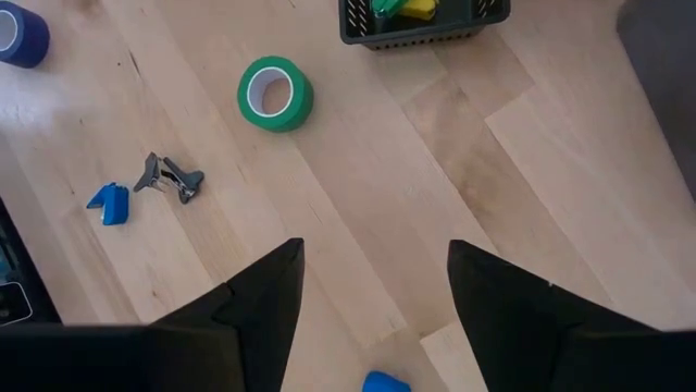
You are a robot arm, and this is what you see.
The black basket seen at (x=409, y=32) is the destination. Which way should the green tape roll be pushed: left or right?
right
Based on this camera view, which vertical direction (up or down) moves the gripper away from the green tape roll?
down
